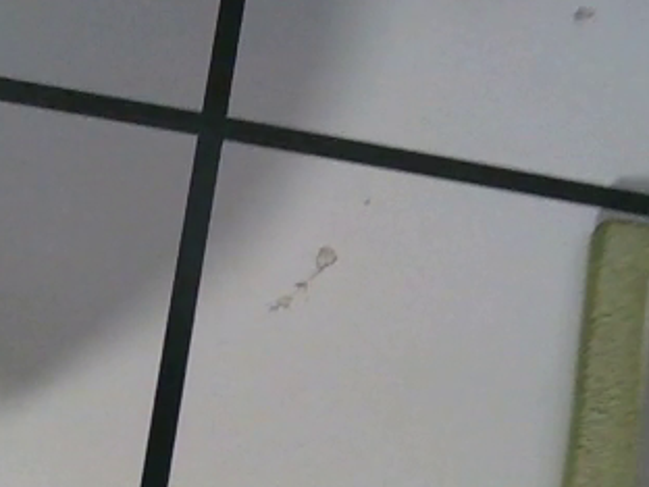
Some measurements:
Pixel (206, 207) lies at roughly 5 inches from the camera.
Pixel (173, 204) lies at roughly 5 inches from the camera.
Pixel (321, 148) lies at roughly 5 inches from the camera.
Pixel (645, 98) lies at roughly 6 inches from the camera.
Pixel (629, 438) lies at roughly 5 inches from the camera.
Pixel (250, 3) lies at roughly 5 inches from the camera.
